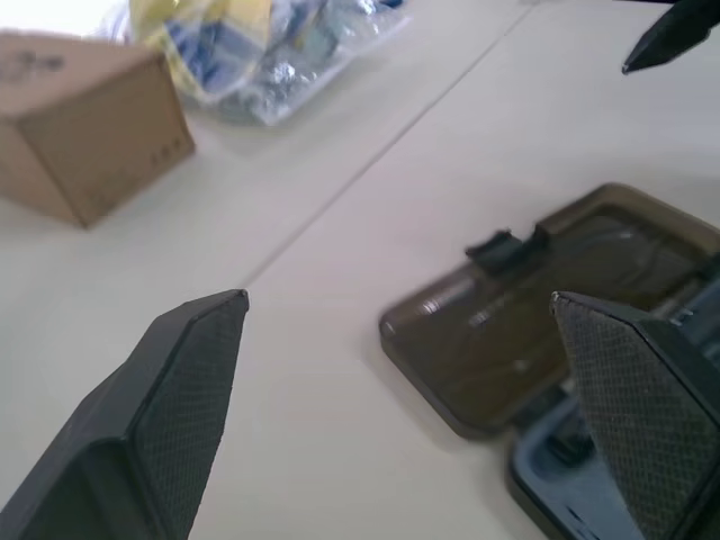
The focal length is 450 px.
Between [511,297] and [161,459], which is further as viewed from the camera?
[511,297]

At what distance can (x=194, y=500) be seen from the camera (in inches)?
2.78

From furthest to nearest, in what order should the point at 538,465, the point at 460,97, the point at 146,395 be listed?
the point at 460,97, the point at 538,465, the point at 146,395

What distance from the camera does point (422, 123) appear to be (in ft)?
1.290

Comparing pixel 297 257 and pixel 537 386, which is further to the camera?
pixel 297 257

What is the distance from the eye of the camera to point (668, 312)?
224 mm

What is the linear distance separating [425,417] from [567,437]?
0.060 meters

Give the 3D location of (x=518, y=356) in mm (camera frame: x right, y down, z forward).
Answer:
(77, 41, 216)

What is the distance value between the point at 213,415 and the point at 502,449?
152mm

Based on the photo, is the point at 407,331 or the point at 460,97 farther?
the point at 460,97

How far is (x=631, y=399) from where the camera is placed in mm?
73

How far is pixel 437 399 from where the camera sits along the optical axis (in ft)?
0.666

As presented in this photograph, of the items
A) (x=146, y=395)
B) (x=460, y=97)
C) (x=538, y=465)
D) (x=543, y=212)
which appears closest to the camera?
(x=146, y=395)

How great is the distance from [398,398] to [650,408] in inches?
6.00

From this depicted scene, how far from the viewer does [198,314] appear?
3.10 inches

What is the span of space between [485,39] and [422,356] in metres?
0.453

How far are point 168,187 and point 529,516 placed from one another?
334mm

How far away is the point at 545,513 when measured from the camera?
16.6cm

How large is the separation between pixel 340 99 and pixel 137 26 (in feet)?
0.745

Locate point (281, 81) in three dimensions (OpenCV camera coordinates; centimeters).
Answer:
(-7.3, -17.9, 41.4)

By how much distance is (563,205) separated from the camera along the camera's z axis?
0.983 ft

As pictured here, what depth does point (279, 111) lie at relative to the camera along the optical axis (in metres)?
0.401

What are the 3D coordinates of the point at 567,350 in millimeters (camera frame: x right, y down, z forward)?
(45, 17, 96)
